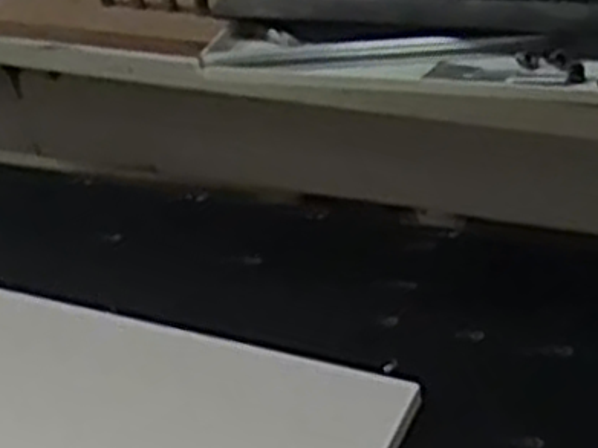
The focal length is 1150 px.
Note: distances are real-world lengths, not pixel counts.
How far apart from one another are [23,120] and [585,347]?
3.079 ft

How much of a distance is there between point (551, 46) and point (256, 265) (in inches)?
13.64

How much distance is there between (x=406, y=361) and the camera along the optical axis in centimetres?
88.6

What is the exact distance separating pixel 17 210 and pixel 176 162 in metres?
0.45

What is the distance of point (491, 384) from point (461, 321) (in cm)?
8.2

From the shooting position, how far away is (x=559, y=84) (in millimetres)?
781

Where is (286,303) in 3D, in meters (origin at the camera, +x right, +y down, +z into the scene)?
(-0.010, 0.067, 0.989)

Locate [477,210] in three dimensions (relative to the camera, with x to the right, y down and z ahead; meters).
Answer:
(0.221, -0.017, 1.413)

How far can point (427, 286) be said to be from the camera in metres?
0.96

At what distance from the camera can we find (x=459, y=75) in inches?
32.43

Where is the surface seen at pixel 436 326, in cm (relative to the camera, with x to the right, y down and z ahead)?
(11.0, 8.2, 91.8)

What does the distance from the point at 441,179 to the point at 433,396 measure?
0.60 meters

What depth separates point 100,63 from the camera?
3.574ft

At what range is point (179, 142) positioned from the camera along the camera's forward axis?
1.55 metres

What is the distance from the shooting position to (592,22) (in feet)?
2.67

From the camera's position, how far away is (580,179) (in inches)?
49.92

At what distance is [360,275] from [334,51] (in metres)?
0.22

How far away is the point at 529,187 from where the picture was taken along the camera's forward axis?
1333mm
